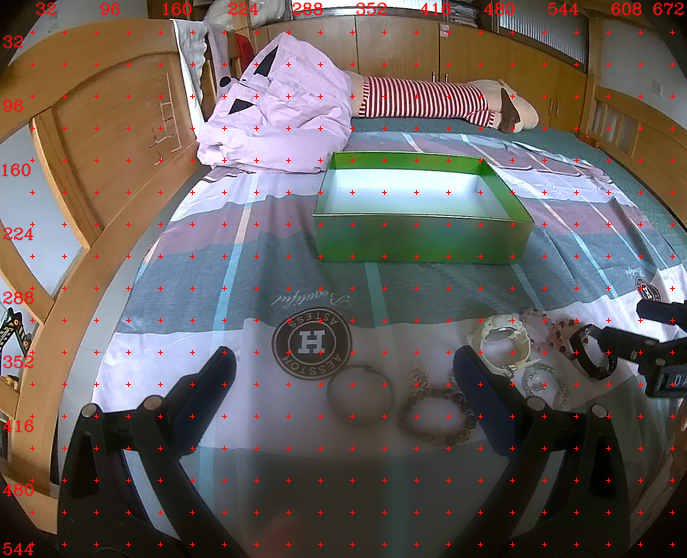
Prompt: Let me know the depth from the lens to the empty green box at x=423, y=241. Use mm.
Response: 298 mm.

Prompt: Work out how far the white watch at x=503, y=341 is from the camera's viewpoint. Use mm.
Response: 238 mm.

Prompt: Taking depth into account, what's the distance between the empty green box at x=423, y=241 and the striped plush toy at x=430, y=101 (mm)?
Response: 840 mm.

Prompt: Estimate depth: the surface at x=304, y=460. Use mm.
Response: 176 mm.

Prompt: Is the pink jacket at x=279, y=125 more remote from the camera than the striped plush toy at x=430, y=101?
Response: No.

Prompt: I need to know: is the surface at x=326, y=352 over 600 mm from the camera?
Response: No.

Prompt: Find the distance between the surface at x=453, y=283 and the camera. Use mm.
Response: 299 mm.

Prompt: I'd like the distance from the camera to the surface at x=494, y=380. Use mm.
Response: 75 mm.

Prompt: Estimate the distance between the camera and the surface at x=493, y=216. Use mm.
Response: 375 mm.

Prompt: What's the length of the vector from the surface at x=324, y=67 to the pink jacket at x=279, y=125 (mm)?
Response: 297 mm.

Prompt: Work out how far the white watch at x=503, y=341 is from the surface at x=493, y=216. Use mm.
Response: 228 mm.

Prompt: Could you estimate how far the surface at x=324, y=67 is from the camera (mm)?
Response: 614 mm.

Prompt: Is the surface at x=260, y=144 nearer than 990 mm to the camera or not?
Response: Yes.

